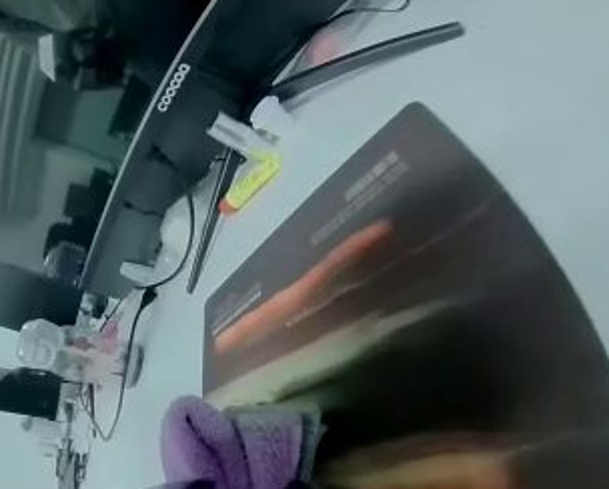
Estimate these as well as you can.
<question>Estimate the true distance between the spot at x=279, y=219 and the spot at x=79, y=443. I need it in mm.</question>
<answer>976 millimeters</answer>
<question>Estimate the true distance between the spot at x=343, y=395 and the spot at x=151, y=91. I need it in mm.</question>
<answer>262 millimeters</answer>
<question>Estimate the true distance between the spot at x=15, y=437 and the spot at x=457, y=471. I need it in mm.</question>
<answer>2719 millimeters</answer>
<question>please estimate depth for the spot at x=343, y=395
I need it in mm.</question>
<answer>126 millimeters</answer>
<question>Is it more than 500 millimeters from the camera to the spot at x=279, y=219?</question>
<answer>no</answer>
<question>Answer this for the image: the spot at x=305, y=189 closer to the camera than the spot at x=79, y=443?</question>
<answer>yes</answer>
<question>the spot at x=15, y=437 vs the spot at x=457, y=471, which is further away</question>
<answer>the spot at x=15, y=437</answer>
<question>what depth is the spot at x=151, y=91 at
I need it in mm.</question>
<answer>227 millimeters</answer>
